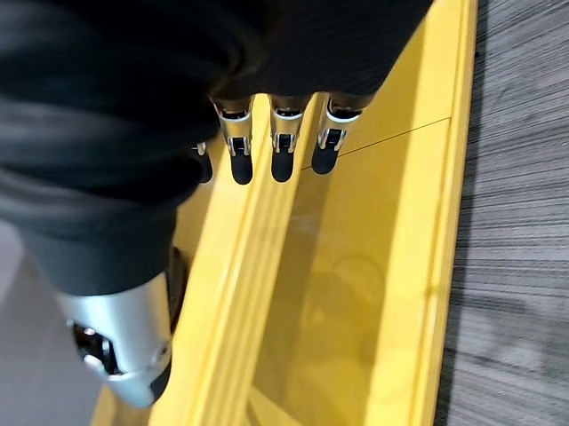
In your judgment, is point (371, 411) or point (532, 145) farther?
point (532, 145)

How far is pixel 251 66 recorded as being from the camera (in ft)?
0.21

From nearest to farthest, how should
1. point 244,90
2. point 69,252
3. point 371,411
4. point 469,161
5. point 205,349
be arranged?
point 69,252 → point 244,90 → point 205,349 → point 371,411 → point 469,161

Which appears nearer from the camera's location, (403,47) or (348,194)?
(403,47)

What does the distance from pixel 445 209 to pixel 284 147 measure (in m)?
0.35

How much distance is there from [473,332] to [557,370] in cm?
11.4

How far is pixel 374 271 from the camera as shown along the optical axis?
18.97 inches

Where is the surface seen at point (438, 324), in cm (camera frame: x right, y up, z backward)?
(22.7, -13.3, -38.2)

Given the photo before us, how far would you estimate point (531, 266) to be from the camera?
0.44 m

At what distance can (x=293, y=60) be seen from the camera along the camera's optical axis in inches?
2.72

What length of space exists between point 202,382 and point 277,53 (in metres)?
0.20

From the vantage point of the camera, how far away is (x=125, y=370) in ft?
0.25

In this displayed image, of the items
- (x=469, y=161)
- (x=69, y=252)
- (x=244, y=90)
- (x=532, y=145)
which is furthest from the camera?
(x=469, y=161)

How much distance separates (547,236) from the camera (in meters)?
0.43

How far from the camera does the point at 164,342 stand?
0.266 feet

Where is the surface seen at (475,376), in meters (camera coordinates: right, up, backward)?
(0.337, -0.248, -0.463)

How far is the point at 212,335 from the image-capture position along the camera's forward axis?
0.642 ft

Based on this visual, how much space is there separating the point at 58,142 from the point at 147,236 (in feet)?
0.08

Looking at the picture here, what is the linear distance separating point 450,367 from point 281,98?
1.891 ft

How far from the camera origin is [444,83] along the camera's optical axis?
0.47m

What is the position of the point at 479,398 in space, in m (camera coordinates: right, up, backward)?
(0.336, -0.277, -0.450)

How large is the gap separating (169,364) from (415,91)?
597 millimetres

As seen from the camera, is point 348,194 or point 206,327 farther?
point 348,194
